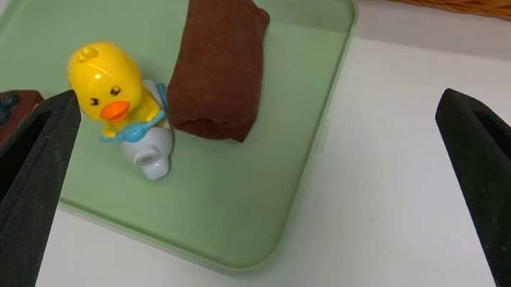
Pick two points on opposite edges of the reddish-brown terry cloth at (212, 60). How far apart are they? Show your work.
True span ≈ 7.0 cm
Endpoints: (179, 52), (262, 72)
Span in the image = √((262 - 179)² + (72 - 52)²) = 85 px
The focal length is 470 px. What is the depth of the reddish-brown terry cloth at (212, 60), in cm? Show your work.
Depth = focal length · true span / span in the image = 470 · 7.0 / 85 = 38.7 cm
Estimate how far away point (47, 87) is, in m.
0.478
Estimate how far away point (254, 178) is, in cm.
37.9
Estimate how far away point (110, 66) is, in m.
0.323
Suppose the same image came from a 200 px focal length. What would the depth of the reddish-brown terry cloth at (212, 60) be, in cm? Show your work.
Depth = focal length · true span / span in the image = 200 · 7.0 / 85 = 16.5 cm
